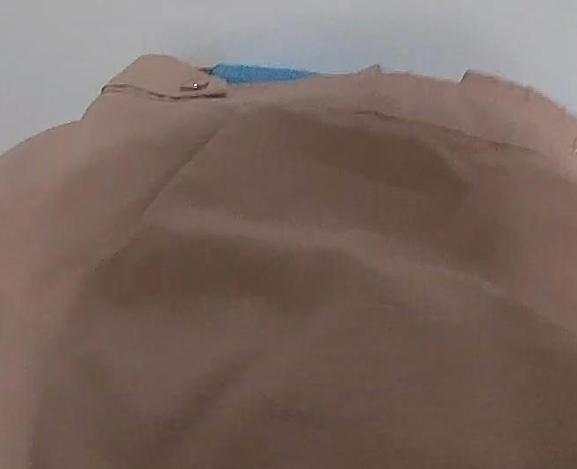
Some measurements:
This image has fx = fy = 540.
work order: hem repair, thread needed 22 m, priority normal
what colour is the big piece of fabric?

dusty pinkish brown

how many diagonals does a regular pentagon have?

a regular pentagon has five diagonals.

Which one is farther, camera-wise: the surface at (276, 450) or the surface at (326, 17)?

The surface at (326, 17) sits farther back.

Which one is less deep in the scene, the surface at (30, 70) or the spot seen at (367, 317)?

The spot seen at (367, 317) is nearer.

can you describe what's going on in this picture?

a large piece of pinkish-brown fabric, which looks like a garment, fills most of the view. it has soft folds and a small shiny fastening near the top left, with a bit of something blue peeking out behind it. the background is plain and pale.

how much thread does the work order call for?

it calls for 22 m of thread.

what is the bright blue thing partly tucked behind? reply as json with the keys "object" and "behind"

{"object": "bright blue thing", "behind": "fabric"}

